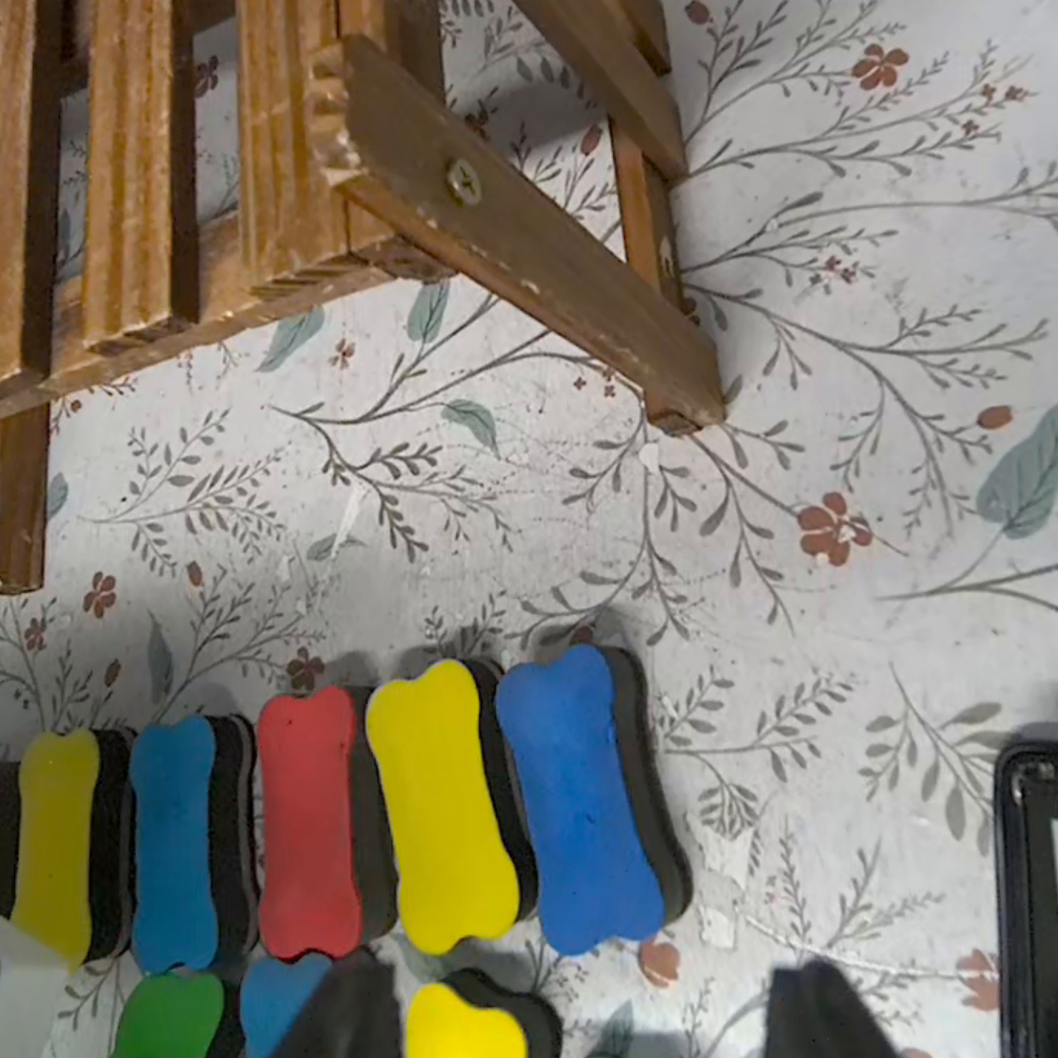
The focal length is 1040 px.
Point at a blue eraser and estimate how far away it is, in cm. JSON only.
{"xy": [569, 707], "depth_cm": 28.3}
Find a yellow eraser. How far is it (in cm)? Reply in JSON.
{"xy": [445, 772], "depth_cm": 29.7}
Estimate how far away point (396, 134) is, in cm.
16.7
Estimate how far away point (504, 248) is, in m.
0.193
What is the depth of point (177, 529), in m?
0.391
